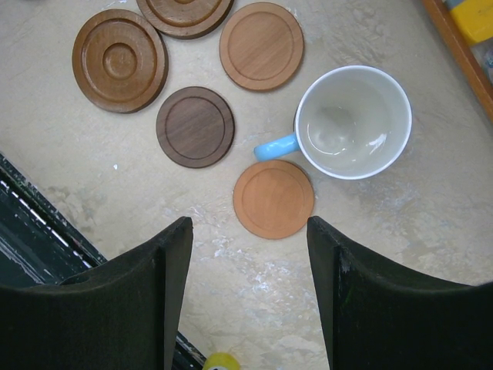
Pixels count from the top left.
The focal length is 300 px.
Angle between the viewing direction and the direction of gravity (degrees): 10
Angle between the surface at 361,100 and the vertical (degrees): 8
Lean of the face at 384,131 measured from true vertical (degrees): 8
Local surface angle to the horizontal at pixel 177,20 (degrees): 3
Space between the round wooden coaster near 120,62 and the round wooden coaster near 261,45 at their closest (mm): 57
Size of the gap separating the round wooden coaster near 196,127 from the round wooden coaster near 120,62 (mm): 10
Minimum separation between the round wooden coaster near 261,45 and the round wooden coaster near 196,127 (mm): 23
